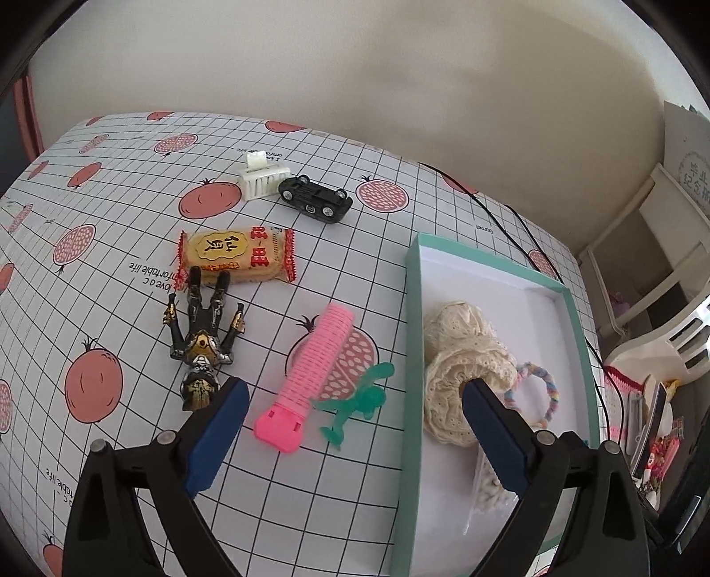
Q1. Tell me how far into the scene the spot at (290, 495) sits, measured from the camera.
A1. 141 mm

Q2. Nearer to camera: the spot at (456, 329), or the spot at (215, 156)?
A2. the spot at (456, 329)

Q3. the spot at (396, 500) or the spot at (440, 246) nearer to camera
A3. the spot at (396, 500)

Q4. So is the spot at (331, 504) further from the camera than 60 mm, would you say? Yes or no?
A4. yes

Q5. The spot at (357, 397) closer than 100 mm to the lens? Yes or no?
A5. no

